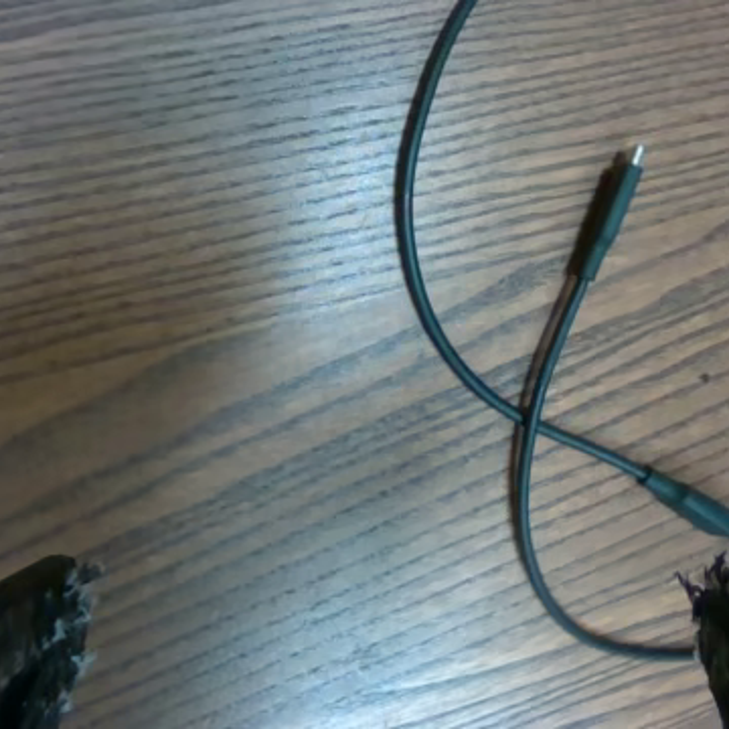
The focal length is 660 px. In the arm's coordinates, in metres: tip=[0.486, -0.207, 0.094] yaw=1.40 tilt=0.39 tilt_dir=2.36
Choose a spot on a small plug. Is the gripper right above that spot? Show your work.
Small plug: pixel (699, 509)
Where the gripper would land: (320, 436)
Offset right in the picture ≈ 0.124 m
Offset up in the picture ≈ -0.029 m
Picture right, in the arm's axes = (cos(yaw), sin(yaw)) = (cos(1.40), sin(1.40)) = (0.170, 0.985)
Picture up, in the arm's axes = (-sin(yaw), cos(yaw)) = (-0.985, 0.170)
Move = offset right × picture right + offset up × picture up = 0.124 × (0.170, 0.985) + (-0.029) × (-0.985, 0.170) = (0.050, 0.117) m
Goal = tip + move = (0.486, -0.207) + (0.050, 0.117) = (0.536, -0.090) m
Length of the move = √(0.050² + 0.117²) = 0.127 m
Lined up (within 0.02 m)? 0.127 ≥ 0.02, so no
